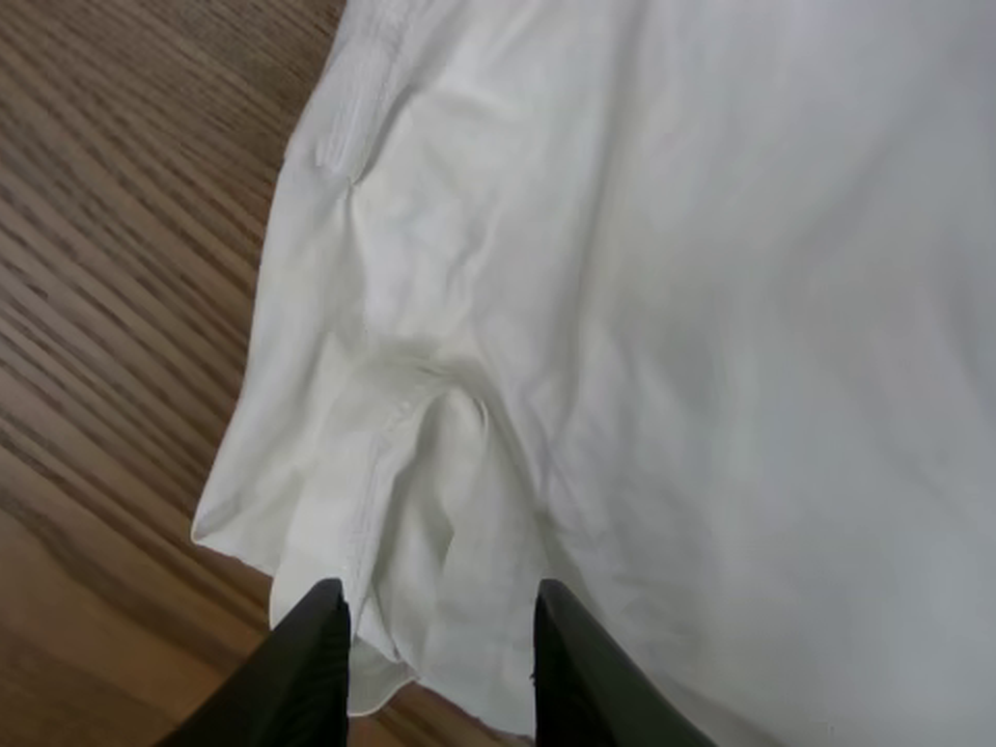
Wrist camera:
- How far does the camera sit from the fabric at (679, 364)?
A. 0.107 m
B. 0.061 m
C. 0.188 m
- C
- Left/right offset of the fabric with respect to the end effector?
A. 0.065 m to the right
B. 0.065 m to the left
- A
